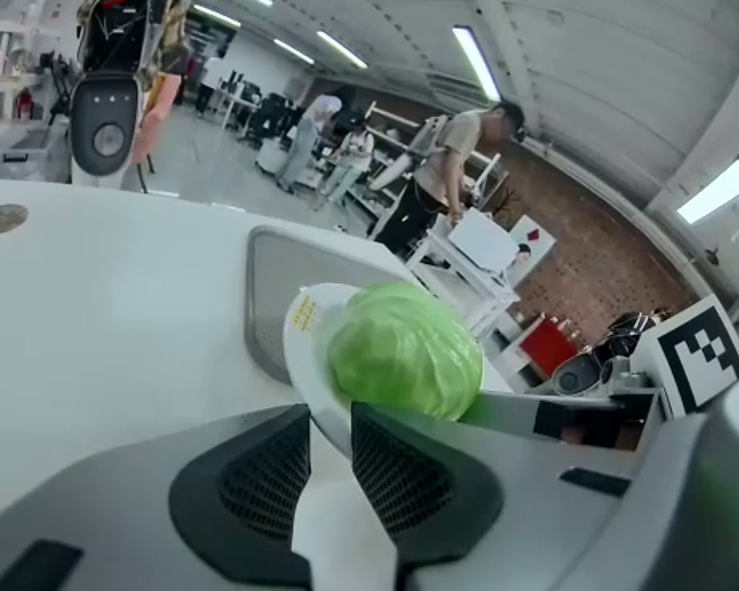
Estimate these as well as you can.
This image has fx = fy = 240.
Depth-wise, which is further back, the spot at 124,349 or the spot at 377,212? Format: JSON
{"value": "spot at 377,212"}
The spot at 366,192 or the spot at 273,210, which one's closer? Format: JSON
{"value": "spot at 273,210"}
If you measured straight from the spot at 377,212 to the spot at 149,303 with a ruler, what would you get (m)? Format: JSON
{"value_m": 4.32}
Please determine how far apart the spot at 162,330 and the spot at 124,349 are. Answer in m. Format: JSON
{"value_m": 0.03}
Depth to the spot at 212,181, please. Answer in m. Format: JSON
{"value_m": 1.95}
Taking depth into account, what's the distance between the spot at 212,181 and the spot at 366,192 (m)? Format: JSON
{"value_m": 3.05}
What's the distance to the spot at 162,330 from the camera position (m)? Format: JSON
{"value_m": 0.15}
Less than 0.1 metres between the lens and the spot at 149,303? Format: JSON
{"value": false}
